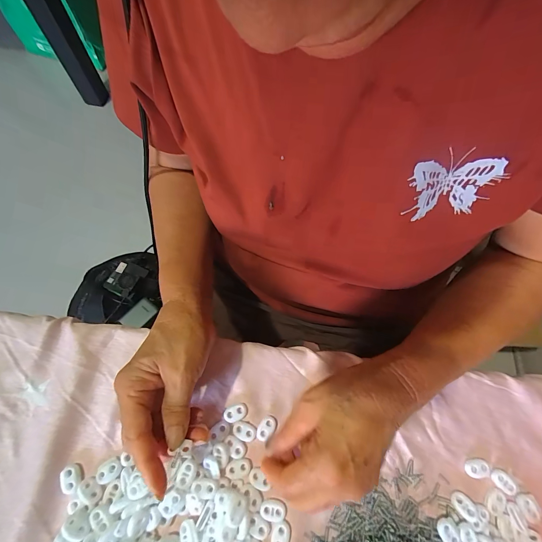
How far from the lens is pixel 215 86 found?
0.699 feet

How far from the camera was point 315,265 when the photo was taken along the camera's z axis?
293 mm

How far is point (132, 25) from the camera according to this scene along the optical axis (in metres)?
0.208

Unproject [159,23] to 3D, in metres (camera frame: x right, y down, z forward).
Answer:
(-0.080, -0.178, 0.206)

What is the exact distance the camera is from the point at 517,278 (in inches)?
10.17

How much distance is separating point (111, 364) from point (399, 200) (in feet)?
1.021

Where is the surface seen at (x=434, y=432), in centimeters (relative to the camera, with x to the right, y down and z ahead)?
(16.3, 16.1, 28.8)

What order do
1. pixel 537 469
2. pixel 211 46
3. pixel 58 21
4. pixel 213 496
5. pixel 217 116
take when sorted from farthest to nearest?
pixel 58 21
pixel 537 469
pixel 213 496
pixel 217 116
pixel 211 46

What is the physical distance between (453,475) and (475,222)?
24.0 centimetres

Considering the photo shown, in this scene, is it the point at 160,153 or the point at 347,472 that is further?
the point at 160,153

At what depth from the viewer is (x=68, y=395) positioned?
11.00 inches

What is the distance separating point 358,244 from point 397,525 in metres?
0.251

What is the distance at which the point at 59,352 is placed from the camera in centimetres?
29.9

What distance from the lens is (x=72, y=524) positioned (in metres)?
0.241

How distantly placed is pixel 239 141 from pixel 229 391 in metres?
0.238

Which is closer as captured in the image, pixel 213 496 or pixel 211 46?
pixel 211 46

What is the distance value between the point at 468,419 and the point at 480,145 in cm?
26.7

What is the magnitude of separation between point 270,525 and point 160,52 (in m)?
0.399

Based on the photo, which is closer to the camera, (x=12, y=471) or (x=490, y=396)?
(x=12, y=471)

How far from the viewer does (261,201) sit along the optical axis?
0.252m

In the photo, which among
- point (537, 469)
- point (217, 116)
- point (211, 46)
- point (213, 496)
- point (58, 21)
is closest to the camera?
point (211, 46)

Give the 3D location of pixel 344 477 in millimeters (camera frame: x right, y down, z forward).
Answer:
(51, 143, 199)

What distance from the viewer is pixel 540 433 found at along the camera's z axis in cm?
29.0
